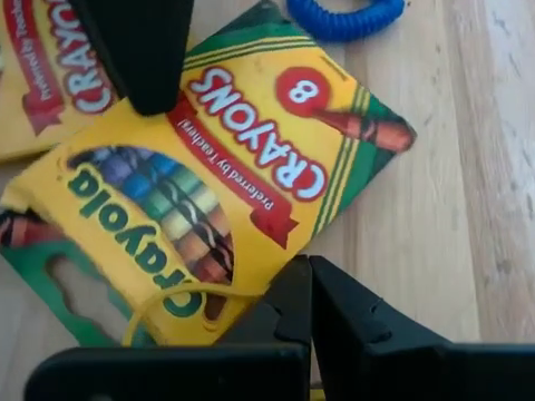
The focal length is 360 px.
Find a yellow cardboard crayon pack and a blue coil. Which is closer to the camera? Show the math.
Yellow cardboard crayon pack: pixel (181, 196), depth: about 9.7 cm
Blue coil: pixel (332, 27), depth: about 14.4 cm
Compare the depths: 9.7 < 14.4
Closer to the camera: yellow cardboard crayon pack
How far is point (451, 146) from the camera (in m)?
0.138
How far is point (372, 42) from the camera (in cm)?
15.3
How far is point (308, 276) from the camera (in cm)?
8.9
